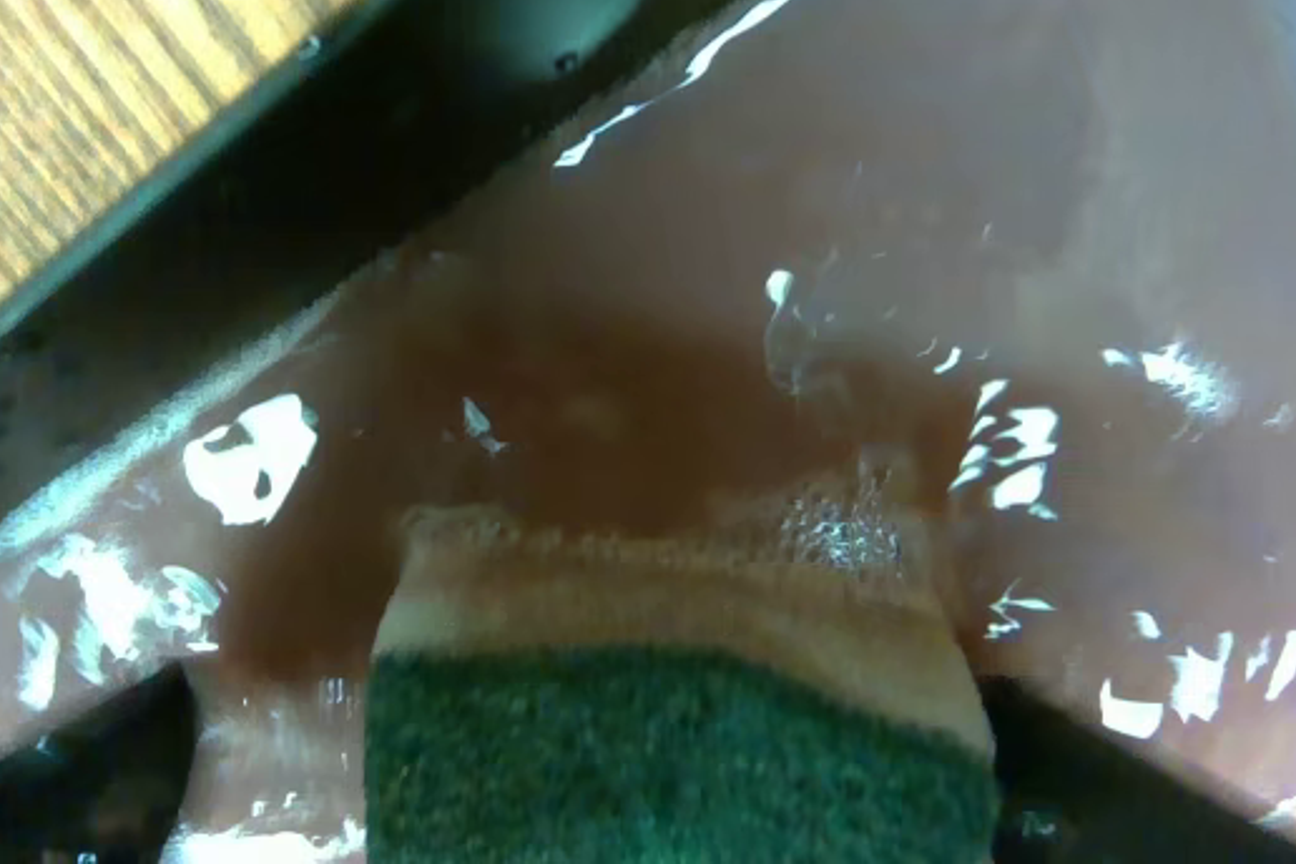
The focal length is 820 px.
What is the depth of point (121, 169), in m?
0.086
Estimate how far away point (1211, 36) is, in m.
0.070
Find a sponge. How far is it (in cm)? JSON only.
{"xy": [684, 752], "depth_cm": 6.7}
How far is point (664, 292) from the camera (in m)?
0.080
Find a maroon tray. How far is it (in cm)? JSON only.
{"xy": [910, 187], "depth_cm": 7.6}
